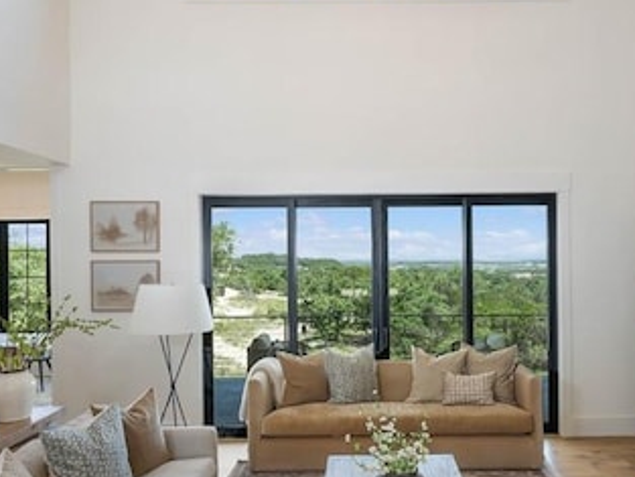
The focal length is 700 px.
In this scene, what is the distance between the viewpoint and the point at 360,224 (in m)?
5.99

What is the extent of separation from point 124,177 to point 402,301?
8.51 ft

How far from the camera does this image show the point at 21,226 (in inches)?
375

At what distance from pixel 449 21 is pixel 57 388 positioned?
458cm

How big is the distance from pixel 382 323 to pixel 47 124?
3.15 metres

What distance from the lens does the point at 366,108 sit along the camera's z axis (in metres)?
5.88

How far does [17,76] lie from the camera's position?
5.16 m

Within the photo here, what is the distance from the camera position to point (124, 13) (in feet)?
20.0

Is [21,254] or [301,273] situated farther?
[21,254]

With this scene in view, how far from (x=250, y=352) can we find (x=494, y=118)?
288 cm

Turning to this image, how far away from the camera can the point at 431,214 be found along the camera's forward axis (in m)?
5.94

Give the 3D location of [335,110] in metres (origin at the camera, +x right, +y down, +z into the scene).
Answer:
(0.17, -1.08, 5.91)

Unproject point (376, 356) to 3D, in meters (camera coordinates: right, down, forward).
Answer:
(0.51, 1.01, 5.91)

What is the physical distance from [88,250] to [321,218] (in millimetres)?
1999

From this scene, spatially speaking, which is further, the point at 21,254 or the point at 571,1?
the point at 21,254

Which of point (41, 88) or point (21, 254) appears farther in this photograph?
point (21, 254)

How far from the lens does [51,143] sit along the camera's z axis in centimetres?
576

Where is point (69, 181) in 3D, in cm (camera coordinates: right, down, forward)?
(-208, -48, 611)

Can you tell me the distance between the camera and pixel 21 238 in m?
9.55

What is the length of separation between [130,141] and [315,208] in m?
1.66

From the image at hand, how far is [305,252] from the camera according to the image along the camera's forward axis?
19.8ft
